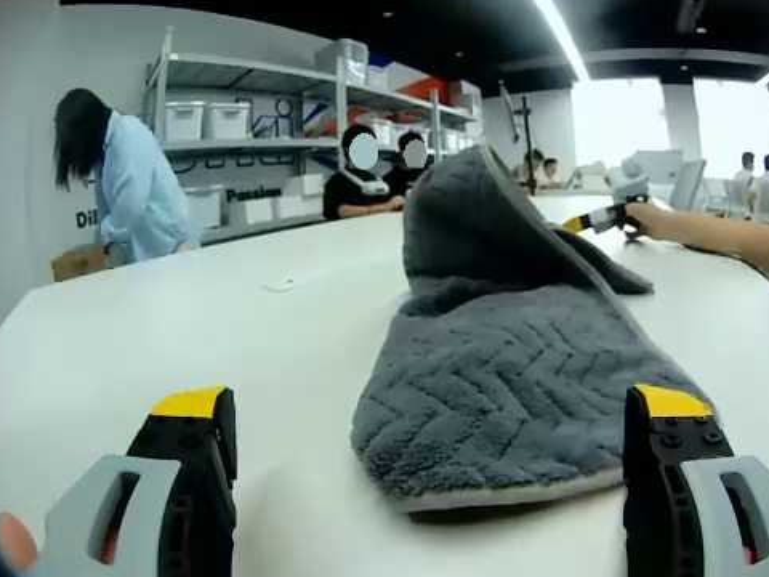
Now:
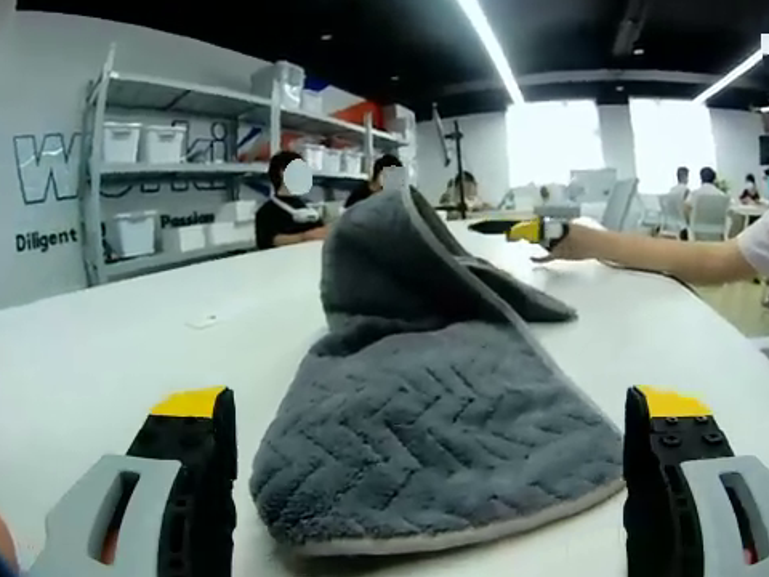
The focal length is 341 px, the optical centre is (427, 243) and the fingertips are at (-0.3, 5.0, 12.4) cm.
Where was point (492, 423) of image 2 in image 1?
[590, 379]
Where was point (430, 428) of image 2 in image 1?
[537, 380]
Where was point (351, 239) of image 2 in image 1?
[433, 204]
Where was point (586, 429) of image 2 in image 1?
[674, 388]
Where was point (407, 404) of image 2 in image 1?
[515, 356]
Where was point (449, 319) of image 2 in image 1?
[536, 283]
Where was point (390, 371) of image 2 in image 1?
[491, 326]
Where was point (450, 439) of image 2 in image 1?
[556, 392]
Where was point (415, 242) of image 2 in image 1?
[502, 206]
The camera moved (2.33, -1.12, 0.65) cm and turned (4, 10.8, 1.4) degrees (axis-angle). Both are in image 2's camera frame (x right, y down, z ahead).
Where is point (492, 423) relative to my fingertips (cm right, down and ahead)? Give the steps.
Same point in image 1: (590, 379)
Lens distortion: too large to triangulate
Depth by eye ≈ 15.0 cm
Right of the camera ≈ 3.2 cm
Down from the camera ≈ 8.9 cm
From the fingertips = (right, down, depth) - fingertips = (3.2, 8.9, 15.0) - (-0.3, 5.0, 12.4) = (3.5, 3.9, 2.6) cm
Would the fingertips close on that exact spot? no
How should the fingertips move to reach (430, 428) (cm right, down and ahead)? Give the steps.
Same point in image 1: (537, 380)
Lens distortion: too large to triangulate
Depth by eye ≈ 13.6 cm
Right of the camera ≈ 0.1 cm
Down from the camera ≈ 8.2 cm
From the fingertips = (right, down, depth) - fingertips = (0.1, 8.2, 13.6) - (-0.3, 5.0, 12.4) = (0.4, 3.2, 1.2) cm
Would the fingertips close on that exact spot? no
